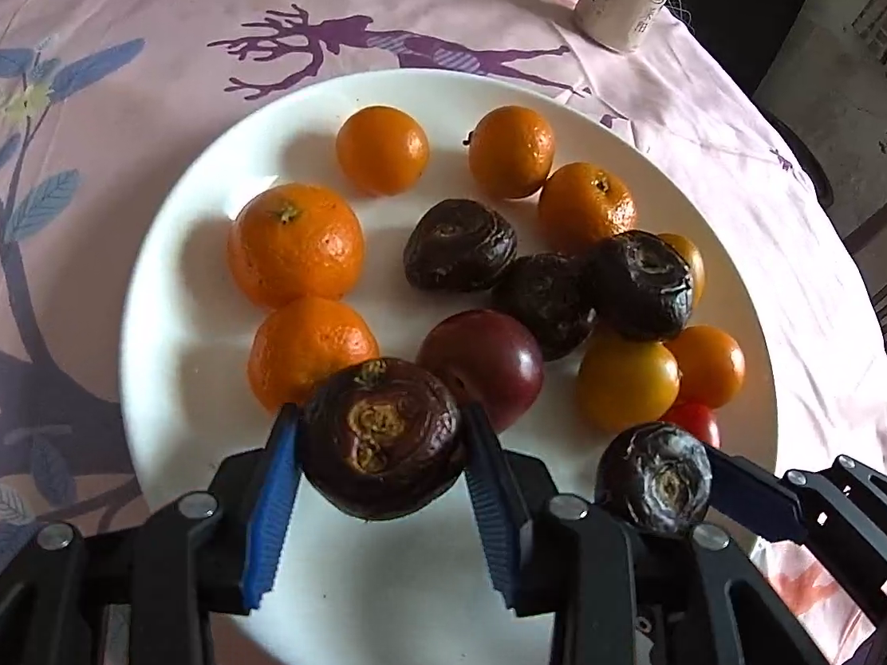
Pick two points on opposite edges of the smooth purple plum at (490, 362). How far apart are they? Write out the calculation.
Real size: about 3.7 cm
Edges: (442, 321), (535, 400)
Size in pixels = sqrt((535 - 442)^2 + (400 - 321)^2) = 122 px
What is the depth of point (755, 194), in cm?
27.4
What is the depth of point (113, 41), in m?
0.237
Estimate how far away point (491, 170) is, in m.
0.195
